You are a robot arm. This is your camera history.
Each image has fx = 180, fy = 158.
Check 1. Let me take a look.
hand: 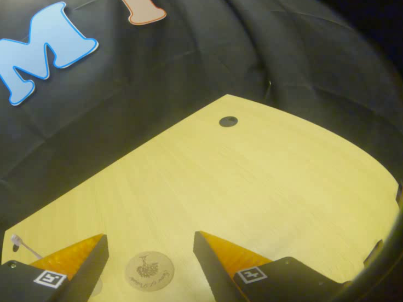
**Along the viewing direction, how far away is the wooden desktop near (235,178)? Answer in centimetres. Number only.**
34.5

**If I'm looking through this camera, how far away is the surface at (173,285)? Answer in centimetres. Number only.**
19.3

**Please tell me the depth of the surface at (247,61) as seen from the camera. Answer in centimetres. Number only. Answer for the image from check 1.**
60.9

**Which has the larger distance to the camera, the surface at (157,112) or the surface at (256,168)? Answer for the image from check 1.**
surface at (157,112)

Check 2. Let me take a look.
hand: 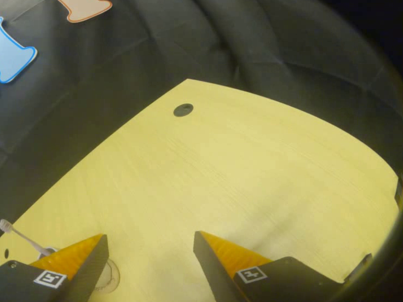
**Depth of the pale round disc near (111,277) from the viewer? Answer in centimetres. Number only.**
18.2

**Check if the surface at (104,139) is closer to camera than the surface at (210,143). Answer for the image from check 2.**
no

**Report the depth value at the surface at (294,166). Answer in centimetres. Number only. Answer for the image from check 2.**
25.5

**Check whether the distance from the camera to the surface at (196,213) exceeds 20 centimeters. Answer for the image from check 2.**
yes

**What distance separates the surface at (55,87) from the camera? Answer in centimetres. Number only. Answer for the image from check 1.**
33.5

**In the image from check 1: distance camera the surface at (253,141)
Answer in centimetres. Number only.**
41.2

